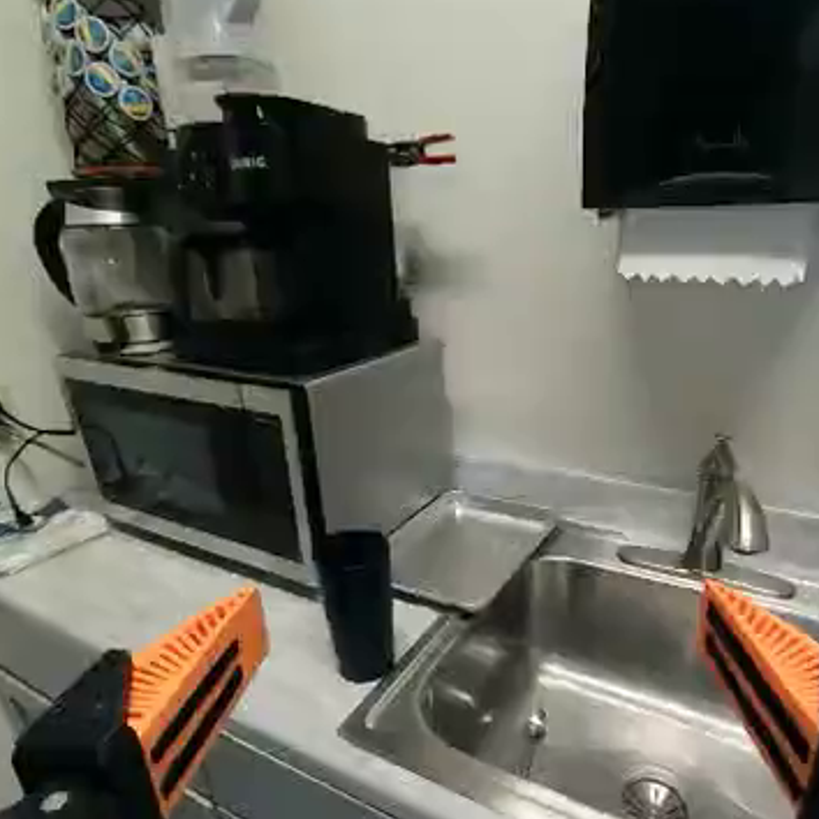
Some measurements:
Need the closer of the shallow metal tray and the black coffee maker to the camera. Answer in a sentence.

It looks like the black coffee maker is nearer.

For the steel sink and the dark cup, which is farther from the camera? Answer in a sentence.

I think the steel sink.

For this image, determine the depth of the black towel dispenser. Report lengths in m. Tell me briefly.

Depth: 0.483 m.

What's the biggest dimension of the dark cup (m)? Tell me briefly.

0.166 m, roughly.

